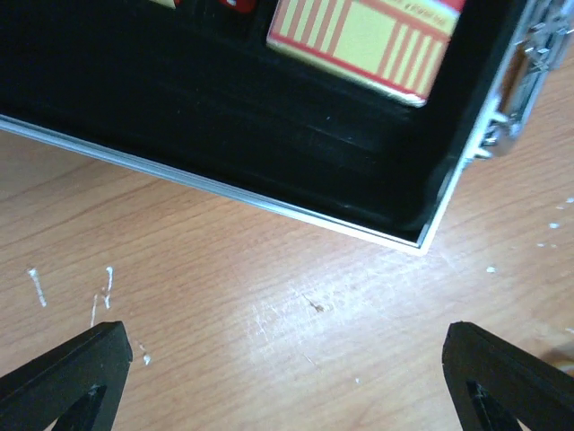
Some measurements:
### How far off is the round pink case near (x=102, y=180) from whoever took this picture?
The camera can't see the round pink case from here.

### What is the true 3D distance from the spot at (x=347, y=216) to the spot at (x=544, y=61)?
About 11.0 centimeters.

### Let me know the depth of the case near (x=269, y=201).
About 13.3 centimeters.

